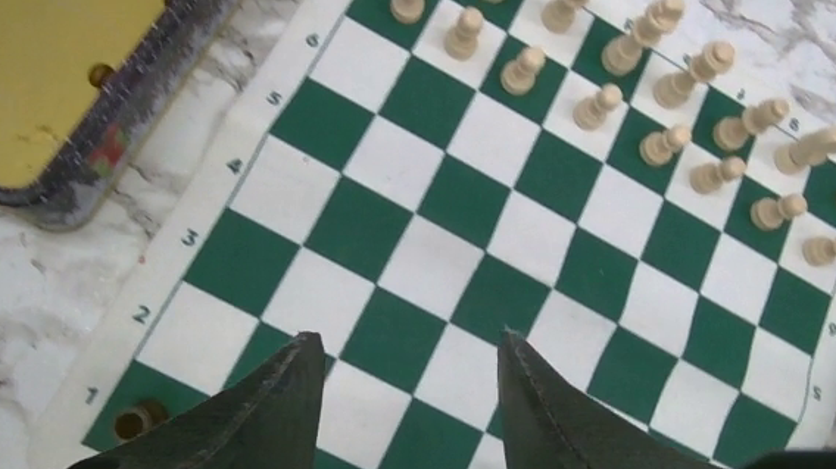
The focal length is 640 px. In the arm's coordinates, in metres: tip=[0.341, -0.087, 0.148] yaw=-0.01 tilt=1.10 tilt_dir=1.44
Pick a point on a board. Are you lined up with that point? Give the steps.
Board: pixel (405, 218)
Where the gripper would land if lowered straight down: (344, 373)
Error right in the image ≈ 0.025 m
Error up in the image ≈ 0.070 m
Image right, in the arm's axes = (cos(yaw), sin(yaw)) = (cos(-0.01), sin(-0.01)) = (1.000, -0.010)
Image up, in the arm's axes = (-sin(yaw), cos(yaw)) = (0.010, 1.000)
Move = error right × image right + error up × image up = 0.025 × (1.000, -0.010) + 0.070 × (0.010, 1.000) = (0.026, 0.070) m
Target = tip + move = (0.341, -0.087) + (0.026, 0.070) = (0.367, -0.017) m
Distance to move = √(0.026² + 0.070²) = 0.075 m
Lined up (within 0.02 m)? 0.075 ≥ 0.02, so no
